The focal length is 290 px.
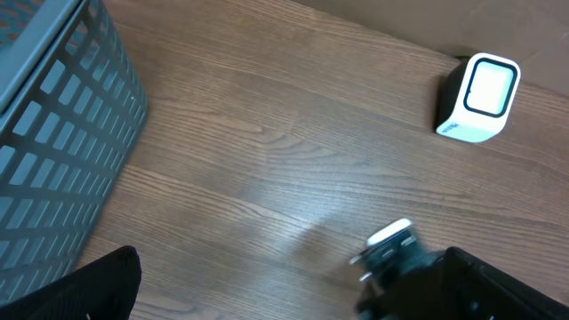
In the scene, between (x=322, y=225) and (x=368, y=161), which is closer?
(x=322, y=225)

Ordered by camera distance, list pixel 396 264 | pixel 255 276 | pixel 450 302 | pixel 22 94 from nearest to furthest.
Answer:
pixel 450 302, pixel 22 94, pixel 396 264, pixel 255 276

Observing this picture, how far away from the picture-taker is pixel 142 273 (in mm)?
406

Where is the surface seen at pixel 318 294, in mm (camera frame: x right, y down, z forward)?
(49, 199, 428)

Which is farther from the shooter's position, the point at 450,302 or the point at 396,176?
the point at 396,176

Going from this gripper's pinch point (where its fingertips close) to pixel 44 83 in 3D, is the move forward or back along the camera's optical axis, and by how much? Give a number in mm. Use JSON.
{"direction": "forward", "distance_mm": 117}

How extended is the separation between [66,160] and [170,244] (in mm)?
197

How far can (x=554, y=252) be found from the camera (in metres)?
0.487

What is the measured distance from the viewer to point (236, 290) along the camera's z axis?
1.365 ft

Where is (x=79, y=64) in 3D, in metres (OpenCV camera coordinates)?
(-0.175, -0.082, 0.243)

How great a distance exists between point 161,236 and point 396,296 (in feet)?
1.115

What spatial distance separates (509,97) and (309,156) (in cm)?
33.0

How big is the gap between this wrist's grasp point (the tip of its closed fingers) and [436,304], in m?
0.130

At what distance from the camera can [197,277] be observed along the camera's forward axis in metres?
0.414

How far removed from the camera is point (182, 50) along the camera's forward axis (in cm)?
48.6

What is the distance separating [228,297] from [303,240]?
5.36 inches

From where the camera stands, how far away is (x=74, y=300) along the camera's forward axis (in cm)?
6.6

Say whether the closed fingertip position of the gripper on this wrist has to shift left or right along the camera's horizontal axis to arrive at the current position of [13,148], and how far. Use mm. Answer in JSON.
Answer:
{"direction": "left", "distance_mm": 194}

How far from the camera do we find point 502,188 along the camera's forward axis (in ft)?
1.643

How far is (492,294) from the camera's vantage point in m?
0.071

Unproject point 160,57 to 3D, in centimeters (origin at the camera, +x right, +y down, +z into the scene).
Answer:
(-20.9, -17.3, 47.9)

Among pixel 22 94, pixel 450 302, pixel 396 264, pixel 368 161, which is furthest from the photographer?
pixel 368 161

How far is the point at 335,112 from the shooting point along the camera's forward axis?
494 millimetres

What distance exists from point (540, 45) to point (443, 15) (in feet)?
0.551

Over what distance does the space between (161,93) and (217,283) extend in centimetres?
30.7

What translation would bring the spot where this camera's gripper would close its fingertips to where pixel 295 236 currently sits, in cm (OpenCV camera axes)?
(1.6, 8.2, 34.6)
